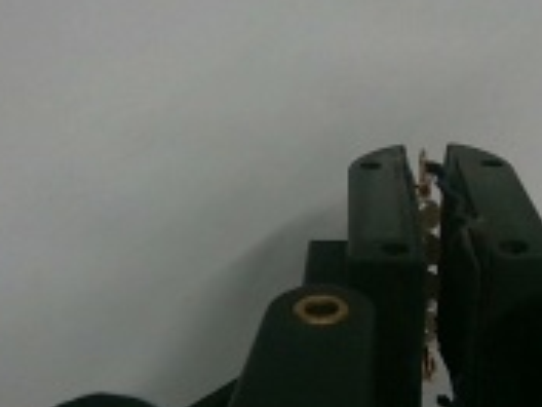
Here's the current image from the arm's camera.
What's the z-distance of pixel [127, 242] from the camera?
~0.137 metres

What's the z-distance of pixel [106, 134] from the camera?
~0.148 metres

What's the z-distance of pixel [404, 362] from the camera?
~0.077 metres

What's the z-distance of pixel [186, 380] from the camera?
~0.124 metres

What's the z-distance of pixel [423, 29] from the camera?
~0.151 metres

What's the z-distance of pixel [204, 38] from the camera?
~0.157 metres

